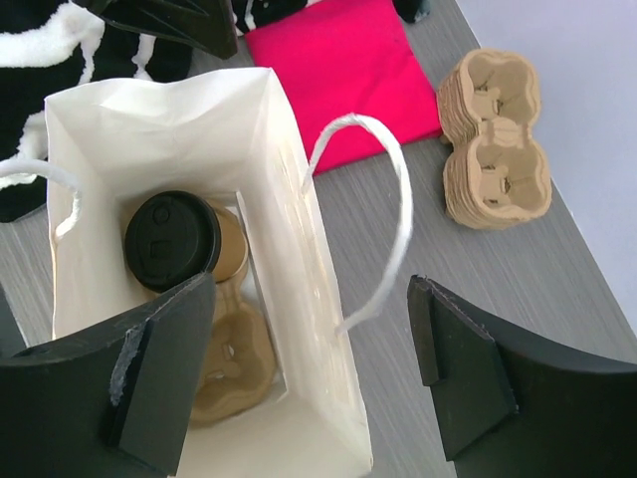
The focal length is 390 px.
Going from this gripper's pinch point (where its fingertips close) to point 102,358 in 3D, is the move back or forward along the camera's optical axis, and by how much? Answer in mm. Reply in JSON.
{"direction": "back", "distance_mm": 75}

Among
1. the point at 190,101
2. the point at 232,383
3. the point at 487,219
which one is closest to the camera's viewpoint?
the point at 190,101

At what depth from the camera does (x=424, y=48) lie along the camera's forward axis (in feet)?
1.89

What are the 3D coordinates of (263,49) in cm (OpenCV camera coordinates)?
(-7.2, -23.9, 48.9)

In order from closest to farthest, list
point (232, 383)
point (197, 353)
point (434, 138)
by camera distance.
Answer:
point (197, 353)
point (232, 383)
point (434, 138)

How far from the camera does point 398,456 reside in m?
0.45

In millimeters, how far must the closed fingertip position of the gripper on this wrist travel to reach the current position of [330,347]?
71

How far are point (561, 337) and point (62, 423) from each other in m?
0.62

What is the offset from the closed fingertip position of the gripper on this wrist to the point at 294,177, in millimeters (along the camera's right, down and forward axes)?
(-12, -52, 70)

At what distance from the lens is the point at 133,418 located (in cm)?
8.7

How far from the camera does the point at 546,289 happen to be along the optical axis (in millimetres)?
551

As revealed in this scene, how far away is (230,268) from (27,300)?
20.7 centimetres

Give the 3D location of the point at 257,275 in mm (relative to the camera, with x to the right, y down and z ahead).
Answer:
(-70, 41, 438)

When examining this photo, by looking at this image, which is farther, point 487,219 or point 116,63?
point 487,219

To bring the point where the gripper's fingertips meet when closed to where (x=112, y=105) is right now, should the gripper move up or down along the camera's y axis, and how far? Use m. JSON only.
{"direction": "up", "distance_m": 0.085}

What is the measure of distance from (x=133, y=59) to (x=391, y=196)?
340 mm

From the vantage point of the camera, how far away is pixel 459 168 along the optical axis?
462mm

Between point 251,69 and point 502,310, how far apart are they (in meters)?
0.47

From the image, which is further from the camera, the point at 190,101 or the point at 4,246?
the point at 4,246

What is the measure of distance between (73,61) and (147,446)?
0.38m

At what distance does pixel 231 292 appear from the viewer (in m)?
0.42

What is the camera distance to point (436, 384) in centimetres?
12.1

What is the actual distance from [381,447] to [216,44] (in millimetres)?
441

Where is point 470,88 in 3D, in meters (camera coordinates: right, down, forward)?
(0.179, -0.180, 0.462)

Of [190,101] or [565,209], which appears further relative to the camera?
[565,209]

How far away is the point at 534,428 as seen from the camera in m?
0.07

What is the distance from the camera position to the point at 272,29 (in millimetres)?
493
